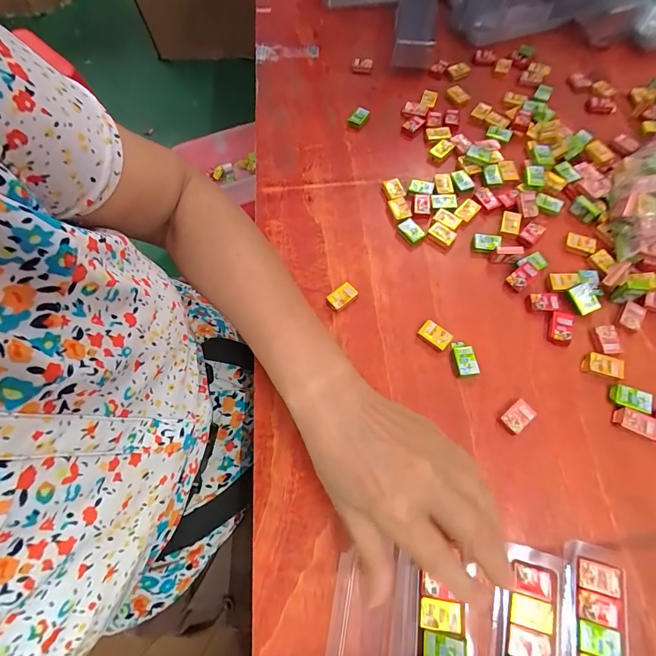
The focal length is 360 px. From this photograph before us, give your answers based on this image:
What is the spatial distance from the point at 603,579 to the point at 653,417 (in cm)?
12.3

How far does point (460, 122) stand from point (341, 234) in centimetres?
19.4

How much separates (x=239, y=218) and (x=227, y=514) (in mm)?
253

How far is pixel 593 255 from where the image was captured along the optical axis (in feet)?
1.078

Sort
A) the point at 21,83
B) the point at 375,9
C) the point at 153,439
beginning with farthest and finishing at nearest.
the point at 375,9 > the point at 153,439 > the point at 21,83

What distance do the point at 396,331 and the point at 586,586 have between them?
213 millimetres

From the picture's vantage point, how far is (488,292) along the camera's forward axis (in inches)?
12.93

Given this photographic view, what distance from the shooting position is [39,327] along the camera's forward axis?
16.9 centimetres

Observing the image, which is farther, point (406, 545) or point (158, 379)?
point (158, 379)

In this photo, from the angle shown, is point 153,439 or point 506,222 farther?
point 506,222

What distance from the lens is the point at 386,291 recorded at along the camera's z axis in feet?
1.071

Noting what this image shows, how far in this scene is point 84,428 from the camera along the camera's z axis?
7.42 inches

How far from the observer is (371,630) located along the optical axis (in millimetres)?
234

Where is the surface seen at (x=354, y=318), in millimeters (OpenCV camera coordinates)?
(24, -8, 322)

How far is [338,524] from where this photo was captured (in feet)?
0.847

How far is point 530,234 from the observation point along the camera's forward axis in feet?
1.114

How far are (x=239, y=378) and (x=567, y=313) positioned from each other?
30.2 cm

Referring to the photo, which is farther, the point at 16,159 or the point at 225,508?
the point at 225,508

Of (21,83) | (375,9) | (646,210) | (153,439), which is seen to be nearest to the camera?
(21,83)

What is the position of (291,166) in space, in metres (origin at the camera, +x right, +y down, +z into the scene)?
(-0.040, -0.177, 0.393)

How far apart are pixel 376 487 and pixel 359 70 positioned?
0.474m

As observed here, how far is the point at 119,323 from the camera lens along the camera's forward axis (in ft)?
0.680

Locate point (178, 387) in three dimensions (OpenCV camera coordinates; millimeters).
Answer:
(-102, 41, 245)
